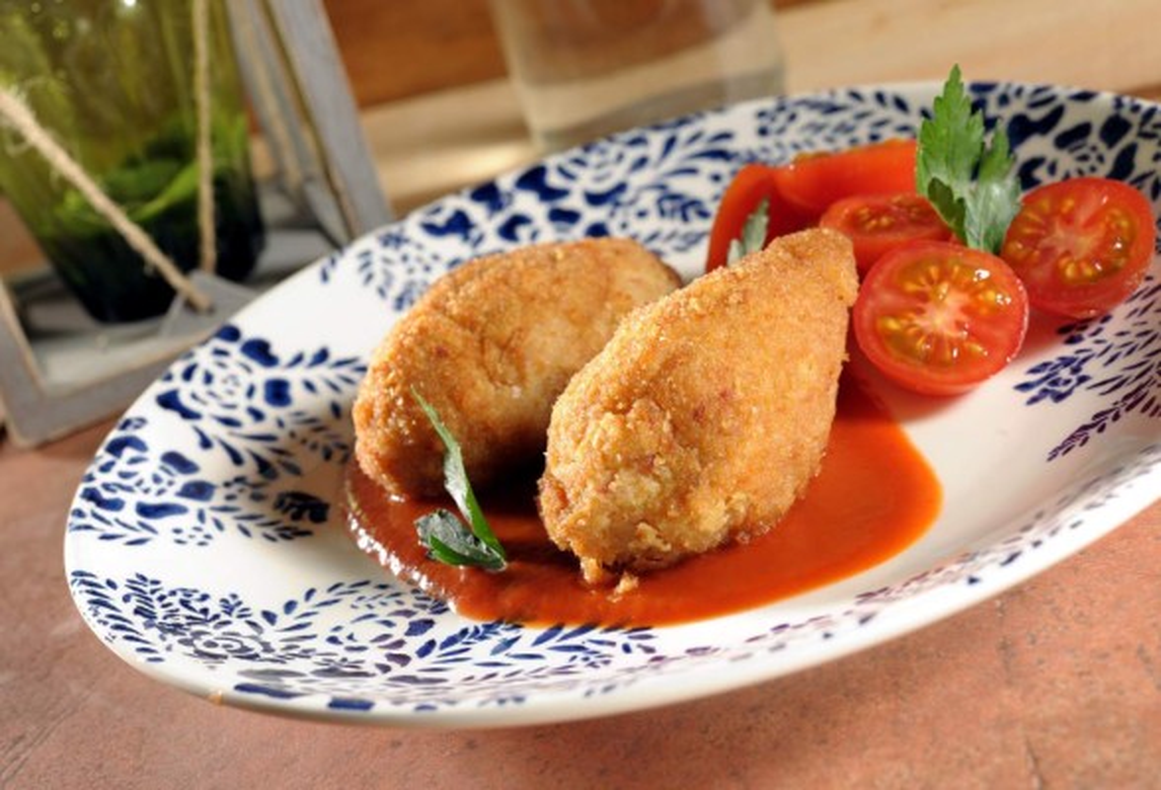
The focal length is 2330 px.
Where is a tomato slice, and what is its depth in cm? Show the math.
Location: (940, 316)
Endpoints: (853, 318), (1027, 315)
Size in the image = sqrt((1027 - 853)^2 + (318 - 315)^2) = 174 px
Physical size: about 3.6 cm
Depth = focal length * physical size / size in the image = 2330 * 3.6 / 174 = 48.2 cm
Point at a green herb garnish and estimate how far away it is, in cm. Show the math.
Location: (966, 170)
Endpoints: (952, 68), (992, 251)
Size in the image = sqrt((992 - 952)^2 + (251 - 68)^2) = 187 px
Physical size: about 4.0 cm
Depth = focal length * physical size / size in the image = 2330 * 4.0 / 187 = 49.8 cm
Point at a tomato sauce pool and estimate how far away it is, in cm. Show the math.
Location: (713, 583)
Endpoints: (370, 553), (938, 506)
Size in the image = sqrt((938 - 370)^2 + (553 - 506)^2) = 570 px
Physical size: about 11.1 cm
Depth = focal length * physical size / size in the image = 2330 * 11.1 / 570 = 45.4 cm
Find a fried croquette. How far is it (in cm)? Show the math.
Location: (701, 409)
Endpoints: (575, 552), (848, 243)
Size in the image = sqrt((848 - 575)^2 + (552 - 243)^2) = 412 px
Physical size: about 7.9 cm
Depth = focal length * physical size / size in the image = 2330 * 7.9 / 412 = 44.7 cm
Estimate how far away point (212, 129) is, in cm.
62.7
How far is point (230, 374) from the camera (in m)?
0.551
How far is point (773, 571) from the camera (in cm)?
43.8
